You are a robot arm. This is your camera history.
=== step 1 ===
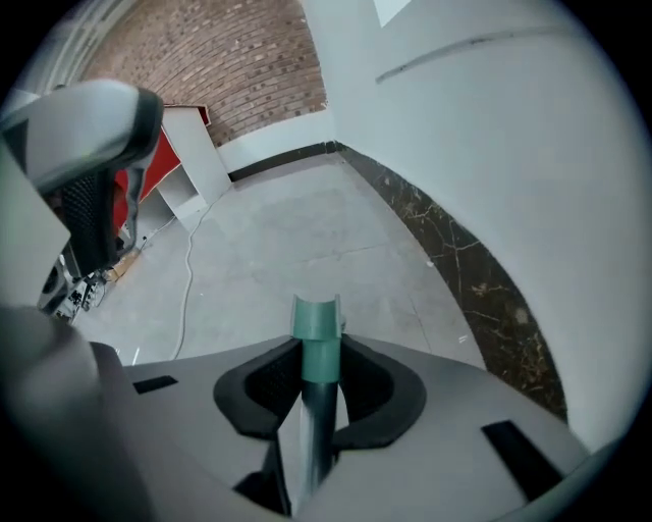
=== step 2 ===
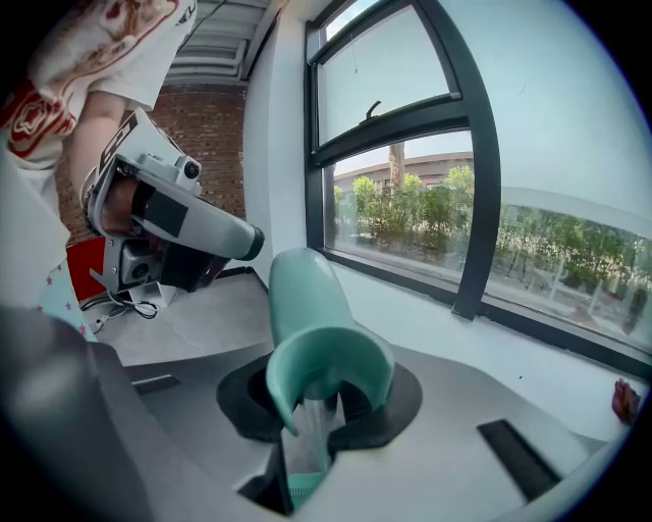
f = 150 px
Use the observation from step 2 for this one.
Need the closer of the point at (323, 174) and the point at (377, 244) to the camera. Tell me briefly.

Pretty sure it's the point at (377, 244).

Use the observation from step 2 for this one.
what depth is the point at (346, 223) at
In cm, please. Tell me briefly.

I'd estimate 94.2 cm.

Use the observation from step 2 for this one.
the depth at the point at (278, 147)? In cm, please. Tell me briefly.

It's 82.1 cm away.

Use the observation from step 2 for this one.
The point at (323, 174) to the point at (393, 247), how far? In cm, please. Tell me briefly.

Around 70.3 cm.

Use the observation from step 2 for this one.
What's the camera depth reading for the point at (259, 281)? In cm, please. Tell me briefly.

It's about 159.6 cm away.

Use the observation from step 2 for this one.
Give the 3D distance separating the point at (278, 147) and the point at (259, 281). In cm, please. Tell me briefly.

It comes to 129.5 cm.

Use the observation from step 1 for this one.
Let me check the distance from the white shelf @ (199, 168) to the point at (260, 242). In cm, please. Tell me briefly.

About 98.3 cm apart.

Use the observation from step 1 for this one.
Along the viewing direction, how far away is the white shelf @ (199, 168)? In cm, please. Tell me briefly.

Looks like 80.1 cm.

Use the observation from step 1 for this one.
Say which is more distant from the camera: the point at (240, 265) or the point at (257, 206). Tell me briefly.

The more distant is the point at (257, 206).

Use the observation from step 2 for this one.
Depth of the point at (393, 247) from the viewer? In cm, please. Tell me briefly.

70.5 cm.

